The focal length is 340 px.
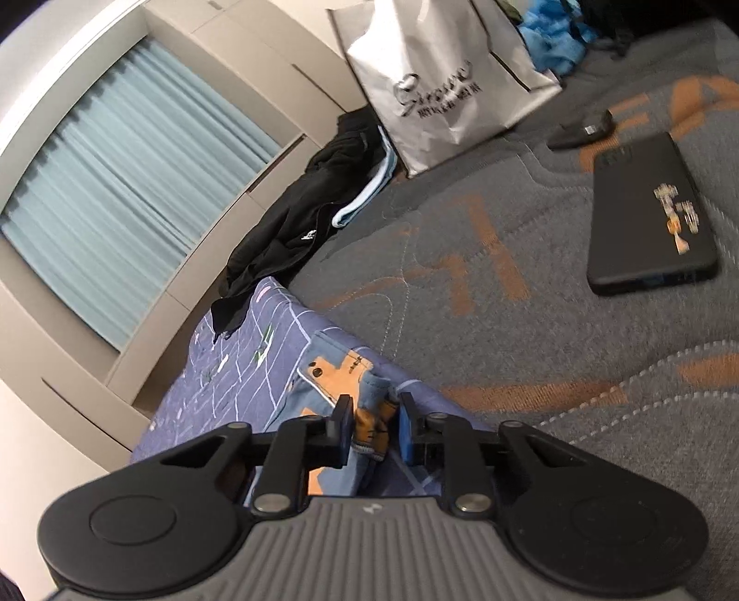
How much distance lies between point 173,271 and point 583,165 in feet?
7.467

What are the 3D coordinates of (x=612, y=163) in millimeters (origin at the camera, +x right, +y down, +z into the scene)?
(186, -123, 199)

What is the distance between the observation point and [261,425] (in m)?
0.314

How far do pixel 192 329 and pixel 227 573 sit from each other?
78.57 inches

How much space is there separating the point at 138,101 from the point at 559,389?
271.0 cm

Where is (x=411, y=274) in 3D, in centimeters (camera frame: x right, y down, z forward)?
(4.0, -5.1, 36.5)

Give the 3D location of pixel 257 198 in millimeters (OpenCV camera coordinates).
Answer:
(-623, -659, 1683)

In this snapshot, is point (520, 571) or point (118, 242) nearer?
point (520, 571)

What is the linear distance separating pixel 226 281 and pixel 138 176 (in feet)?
4.995

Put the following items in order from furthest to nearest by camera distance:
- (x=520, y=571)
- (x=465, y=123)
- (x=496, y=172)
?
1. (x=465, y=123)
2. (x=496, y=172)
3. (x=520, y=571)

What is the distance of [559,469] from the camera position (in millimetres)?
61

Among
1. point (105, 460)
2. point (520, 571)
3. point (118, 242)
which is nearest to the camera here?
point (520, 571)

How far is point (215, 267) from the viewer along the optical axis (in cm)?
166.6

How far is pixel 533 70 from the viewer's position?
41.6 centimetres

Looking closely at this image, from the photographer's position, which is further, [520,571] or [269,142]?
[269,142]

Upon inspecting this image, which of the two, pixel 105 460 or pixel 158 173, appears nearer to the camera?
pixel 105 460

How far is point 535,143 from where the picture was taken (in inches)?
13.18

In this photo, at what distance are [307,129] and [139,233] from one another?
1.268 metres

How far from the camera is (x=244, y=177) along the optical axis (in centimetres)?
200.1

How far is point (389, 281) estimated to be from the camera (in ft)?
1.299

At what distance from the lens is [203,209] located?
76.49 inches

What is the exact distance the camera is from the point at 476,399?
0.184 meters

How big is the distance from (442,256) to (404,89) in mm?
304
